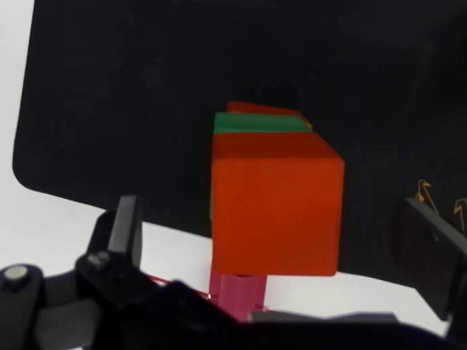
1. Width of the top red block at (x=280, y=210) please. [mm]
49 millimetres
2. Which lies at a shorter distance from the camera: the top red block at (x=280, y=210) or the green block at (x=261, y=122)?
the top red block
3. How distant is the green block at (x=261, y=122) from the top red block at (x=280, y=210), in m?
0.076 metres
